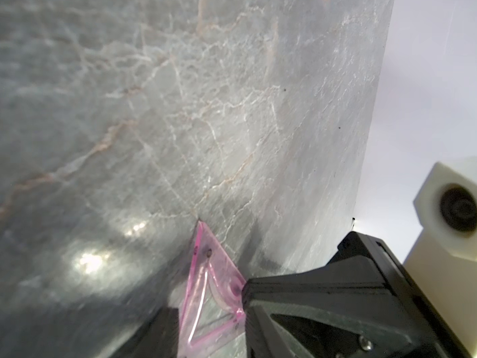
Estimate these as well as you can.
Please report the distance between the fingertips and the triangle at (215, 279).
roughly 2.3 centimetres

